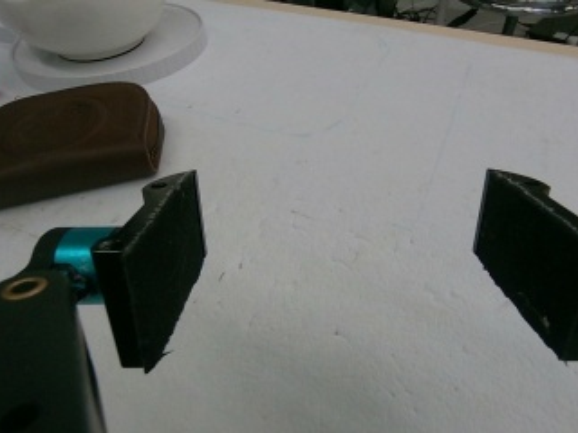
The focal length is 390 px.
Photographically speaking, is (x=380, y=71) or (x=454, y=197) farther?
(x=380, y=71)

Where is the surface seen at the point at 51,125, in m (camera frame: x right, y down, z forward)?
(-0.141, -0.054, 0.240)

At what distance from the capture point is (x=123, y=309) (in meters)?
0.075

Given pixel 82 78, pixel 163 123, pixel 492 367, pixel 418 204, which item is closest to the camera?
pixel 492 367

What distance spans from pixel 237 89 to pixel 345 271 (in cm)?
19.1

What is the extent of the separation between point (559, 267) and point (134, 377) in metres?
0.153

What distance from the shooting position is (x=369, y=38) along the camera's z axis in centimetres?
36.2

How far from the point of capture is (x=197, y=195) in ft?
0.387

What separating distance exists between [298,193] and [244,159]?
1.86 inches

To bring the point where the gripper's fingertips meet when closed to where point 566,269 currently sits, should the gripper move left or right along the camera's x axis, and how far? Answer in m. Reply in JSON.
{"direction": "right", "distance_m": 0.041}

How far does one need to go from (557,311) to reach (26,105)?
0.986 feet

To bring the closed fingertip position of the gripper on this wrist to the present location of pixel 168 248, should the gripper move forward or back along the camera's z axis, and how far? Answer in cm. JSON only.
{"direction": "back", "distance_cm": 2.1}

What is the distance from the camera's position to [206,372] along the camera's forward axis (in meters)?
0.159

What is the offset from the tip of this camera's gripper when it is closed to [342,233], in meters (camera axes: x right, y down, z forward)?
(0.014, 0.003, 0.092)

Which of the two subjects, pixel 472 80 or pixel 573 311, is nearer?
pixel 573 311

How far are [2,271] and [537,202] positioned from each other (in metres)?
0.231

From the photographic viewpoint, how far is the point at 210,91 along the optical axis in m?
0.313

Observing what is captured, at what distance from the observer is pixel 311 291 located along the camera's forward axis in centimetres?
18.2

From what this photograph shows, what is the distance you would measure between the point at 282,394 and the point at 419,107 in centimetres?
22.0

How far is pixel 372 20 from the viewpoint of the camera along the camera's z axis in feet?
1.282

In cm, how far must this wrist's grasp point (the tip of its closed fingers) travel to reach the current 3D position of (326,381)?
7.2

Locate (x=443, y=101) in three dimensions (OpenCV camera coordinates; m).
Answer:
(0.114, -0.085, 0.284)

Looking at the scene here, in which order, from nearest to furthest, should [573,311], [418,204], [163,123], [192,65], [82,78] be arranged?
[573,311], [418,204], [163,123], [82,78], [192,65]

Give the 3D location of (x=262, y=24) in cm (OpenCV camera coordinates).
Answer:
(-2.6, -19.6, 39.9)

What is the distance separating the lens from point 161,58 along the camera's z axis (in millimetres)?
328

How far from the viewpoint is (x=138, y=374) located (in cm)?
16.1

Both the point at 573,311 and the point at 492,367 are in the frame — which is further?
the point at 492,367
